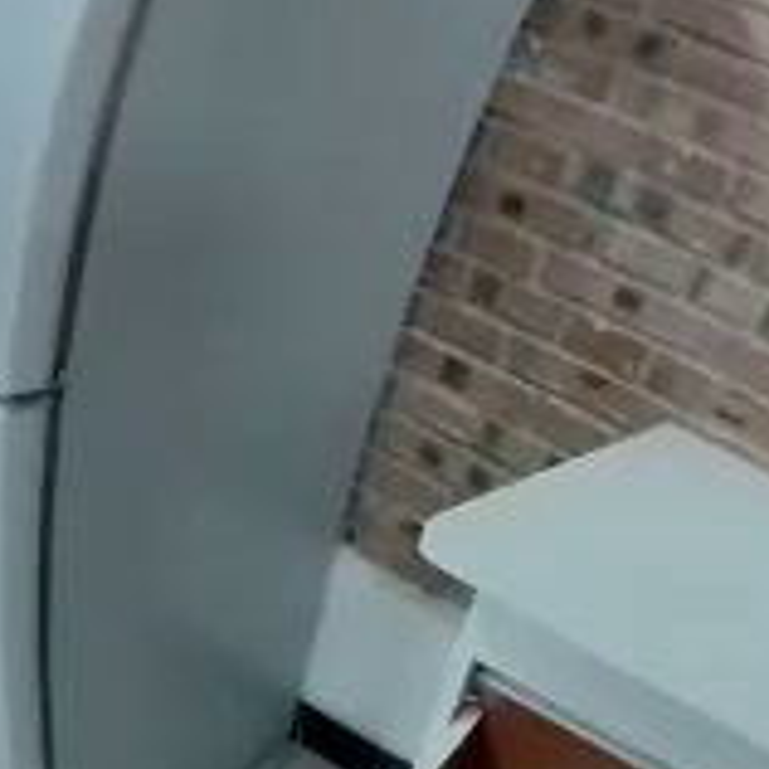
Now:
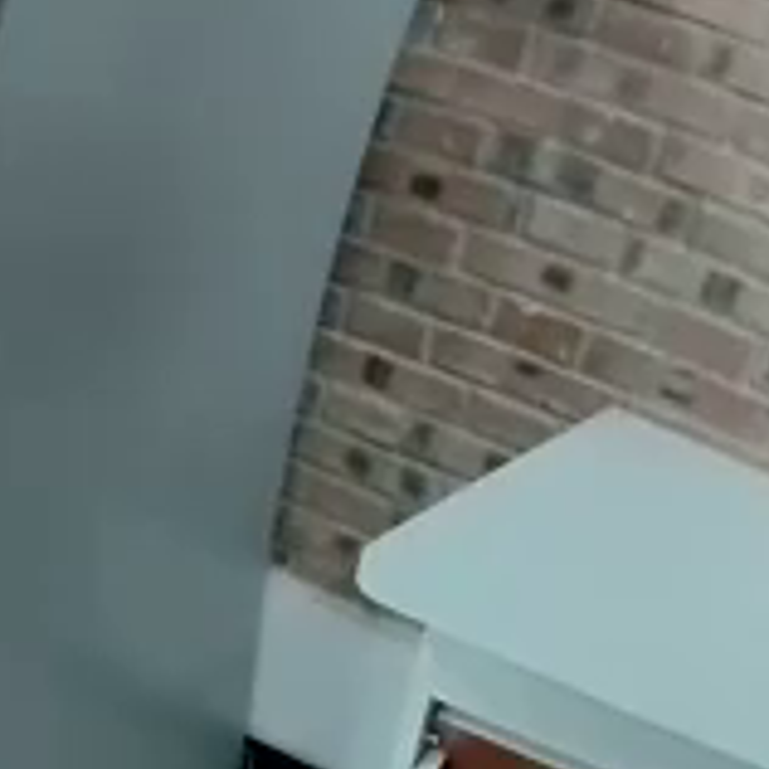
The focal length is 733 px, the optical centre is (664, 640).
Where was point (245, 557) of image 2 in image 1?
[318, 533]
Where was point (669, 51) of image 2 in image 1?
[746, 94]
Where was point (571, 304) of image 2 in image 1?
[639, 324]
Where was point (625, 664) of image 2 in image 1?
[645, 643]
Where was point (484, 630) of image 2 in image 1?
[531, 603]
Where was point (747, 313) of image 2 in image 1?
out of view
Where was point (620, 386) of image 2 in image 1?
[678, 404]
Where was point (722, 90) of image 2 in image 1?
out of view
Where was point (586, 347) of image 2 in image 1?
[649, 366]
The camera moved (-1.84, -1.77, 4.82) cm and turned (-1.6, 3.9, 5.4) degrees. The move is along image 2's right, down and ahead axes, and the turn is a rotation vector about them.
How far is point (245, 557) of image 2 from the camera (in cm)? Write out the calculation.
Match in image 1: (318, 533)
Lens distortion: too large to triangulate
Depth ≈ 84.9 cm
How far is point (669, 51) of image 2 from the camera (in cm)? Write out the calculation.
Match in image 1: (746, 94)
Lens distortion: too large to triangulate
Depth ≈ 67.5 cm
